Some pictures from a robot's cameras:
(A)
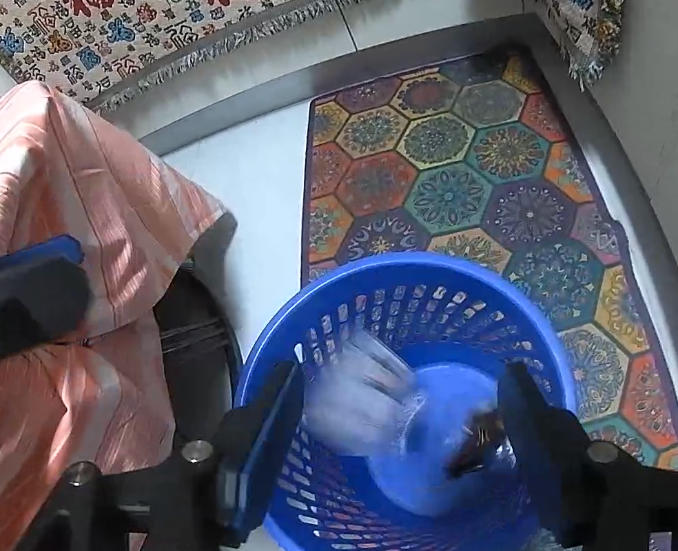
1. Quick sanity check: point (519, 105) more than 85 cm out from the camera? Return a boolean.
False
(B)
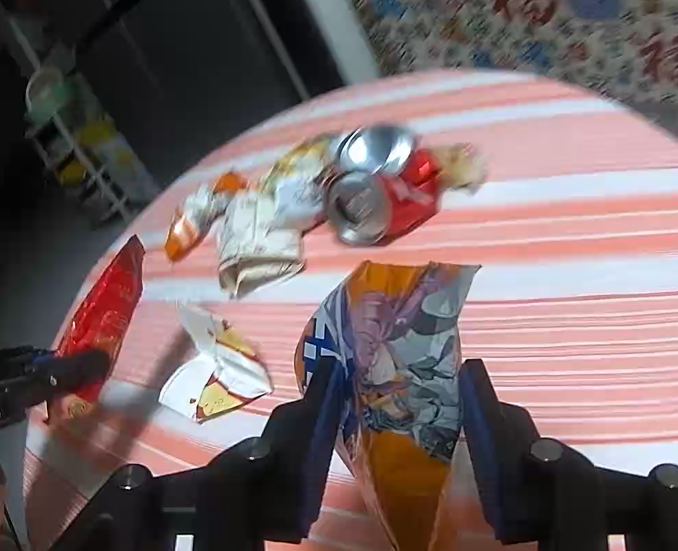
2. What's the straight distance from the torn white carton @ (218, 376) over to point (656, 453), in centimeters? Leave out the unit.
26.5
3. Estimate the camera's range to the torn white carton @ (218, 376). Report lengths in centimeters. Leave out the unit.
28.0
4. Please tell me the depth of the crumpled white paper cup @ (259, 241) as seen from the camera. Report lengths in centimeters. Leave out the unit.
30.5
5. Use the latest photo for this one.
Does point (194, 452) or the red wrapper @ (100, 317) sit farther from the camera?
point (194, 452)
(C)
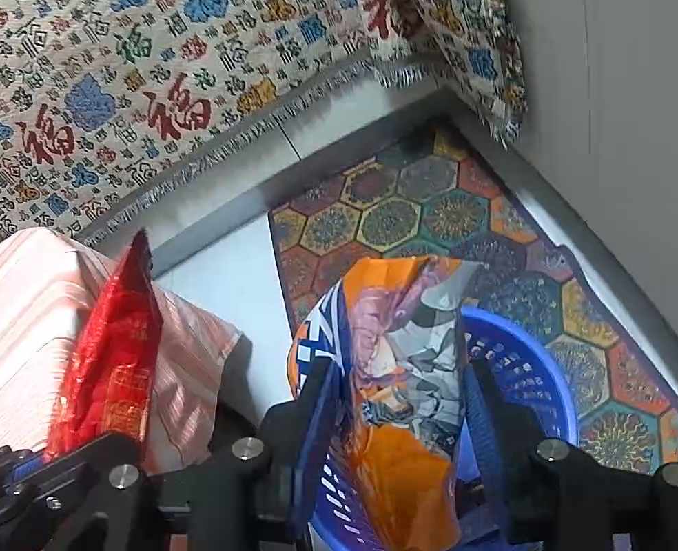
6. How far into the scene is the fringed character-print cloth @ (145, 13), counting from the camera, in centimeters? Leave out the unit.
54.0
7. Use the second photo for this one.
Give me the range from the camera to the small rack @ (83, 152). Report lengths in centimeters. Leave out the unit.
162.9
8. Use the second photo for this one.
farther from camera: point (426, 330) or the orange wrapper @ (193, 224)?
orange wrapper @ (193, 224)
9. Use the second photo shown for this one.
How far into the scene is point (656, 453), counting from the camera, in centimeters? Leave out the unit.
13.8
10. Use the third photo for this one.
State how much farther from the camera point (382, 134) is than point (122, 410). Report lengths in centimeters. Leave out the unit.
76.7
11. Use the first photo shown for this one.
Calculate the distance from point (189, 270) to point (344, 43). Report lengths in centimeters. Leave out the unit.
50.4
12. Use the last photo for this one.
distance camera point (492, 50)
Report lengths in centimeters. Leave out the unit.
44.6
